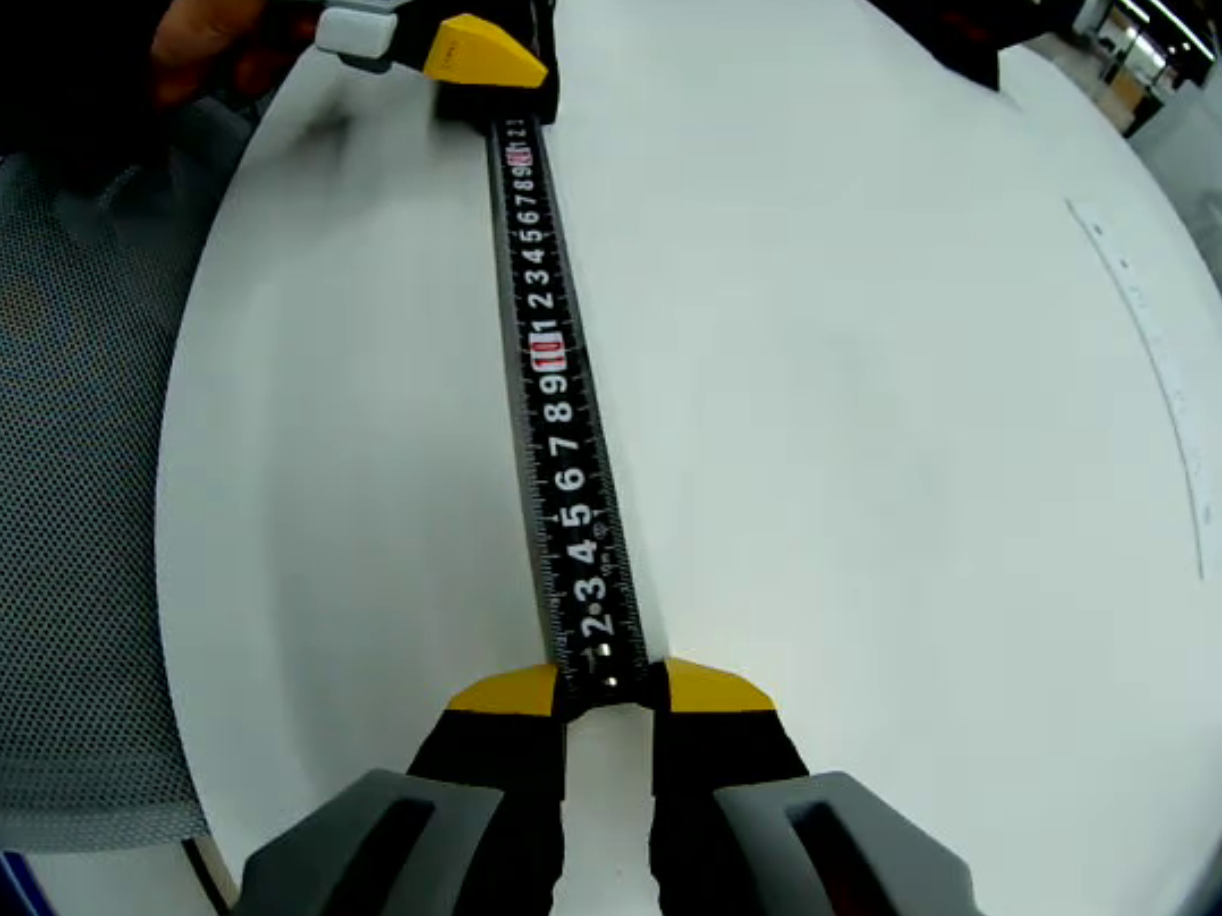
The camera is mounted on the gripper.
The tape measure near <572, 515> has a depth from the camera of 11.7 cm.
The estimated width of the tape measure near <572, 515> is 2.2 cm.
